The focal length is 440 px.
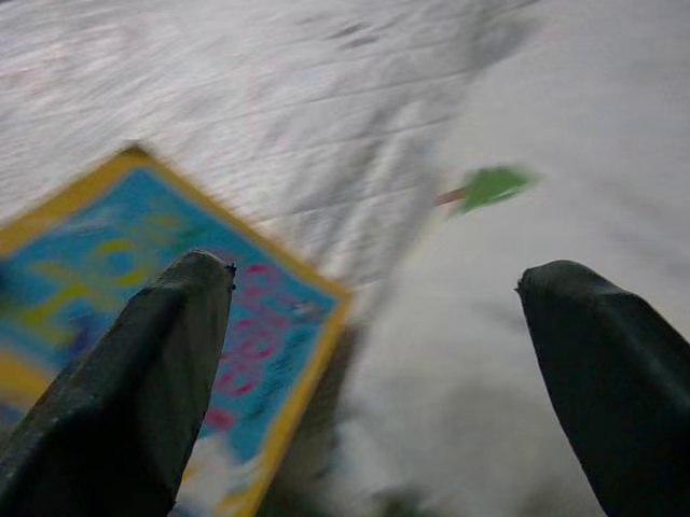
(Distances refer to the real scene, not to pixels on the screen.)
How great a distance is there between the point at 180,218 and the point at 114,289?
0.06m

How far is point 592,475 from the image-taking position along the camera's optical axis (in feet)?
0.26

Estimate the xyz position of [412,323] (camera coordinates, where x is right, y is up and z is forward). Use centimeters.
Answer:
(3.3, -3.4, 21.6)

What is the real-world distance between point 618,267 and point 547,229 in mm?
34

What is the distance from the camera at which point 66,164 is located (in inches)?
18.53

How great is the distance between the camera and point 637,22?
0.941 feet

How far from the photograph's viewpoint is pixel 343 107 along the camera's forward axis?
54.1cm

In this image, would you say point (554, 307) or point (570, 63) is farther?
point (570, 63)

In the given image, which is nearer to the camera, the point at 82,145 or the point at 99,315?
the point at 99,315

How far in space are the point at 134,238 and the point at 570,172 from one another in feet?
0.77

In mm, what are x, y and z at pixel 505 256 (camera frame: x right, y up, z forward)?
(73, -1, 201)

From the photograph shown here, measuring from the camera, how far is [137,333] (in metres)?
0.06

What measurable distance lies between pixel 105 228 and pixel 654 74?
1.021 feet

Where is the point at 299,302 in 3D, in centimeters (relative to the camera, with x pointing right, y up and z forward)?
(-2.9, -3.0, 28.2)

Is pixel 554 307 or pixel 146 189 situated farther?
pixel 146 189

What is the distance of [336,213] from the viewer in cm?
41.0

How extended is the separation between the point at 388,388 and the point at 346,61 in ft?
1.76

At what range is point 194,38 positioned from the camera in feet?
2.31

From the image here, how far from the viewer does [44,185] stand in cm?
44.6

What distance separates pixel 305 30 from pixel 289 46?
0.07m

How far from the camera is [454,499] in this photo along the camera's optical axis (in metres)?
0.19

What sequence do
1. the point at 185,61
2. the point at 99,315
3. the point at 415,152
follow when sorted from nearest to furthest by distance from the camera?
the point at 99,315 < the point at 415,152 < the point at 185,61

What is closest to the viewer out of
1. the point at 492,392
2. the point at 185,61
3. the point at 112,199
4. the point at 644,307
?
the point at 644,307
